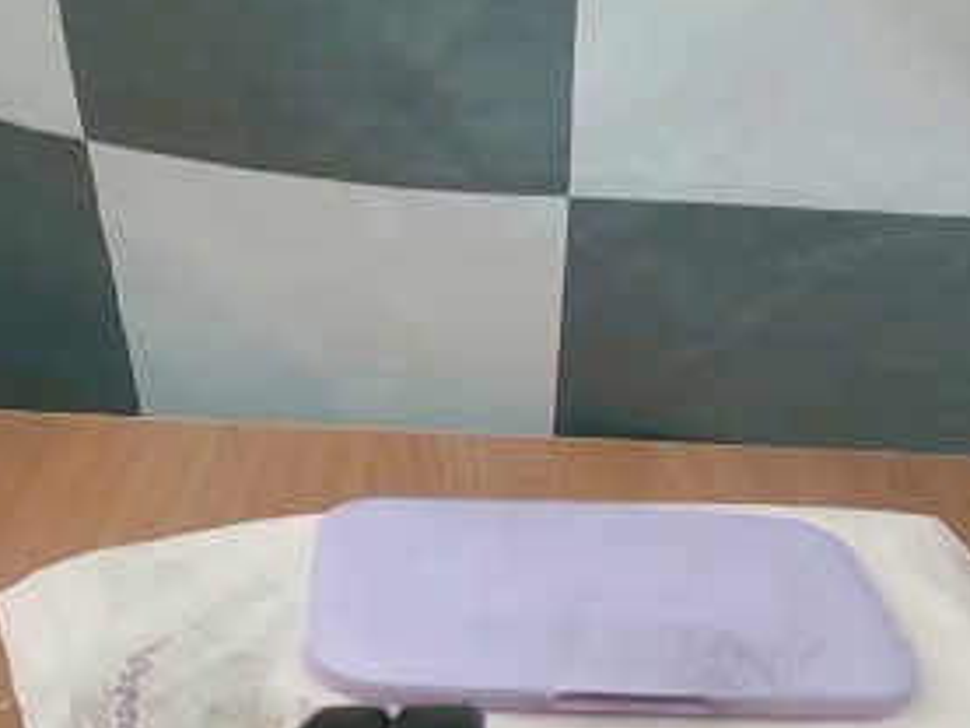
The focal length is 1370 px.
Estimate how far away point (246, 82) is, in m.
0.416
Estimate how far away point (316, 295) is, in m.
0.449
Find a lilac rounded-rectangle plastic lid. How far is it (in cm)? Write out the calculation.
Pixel: (449, 603)
Opposite edges: (313, 598), (891, 615)
Size in the image = √((891 − 313)² + (615 − 598)²) = 578 px
True size ≈ 10.9 cm
Depth = focal length × true size / size in the image = 1370 × 10.9 / 578 = 25.8 cm
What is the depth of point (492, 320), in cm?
44.9
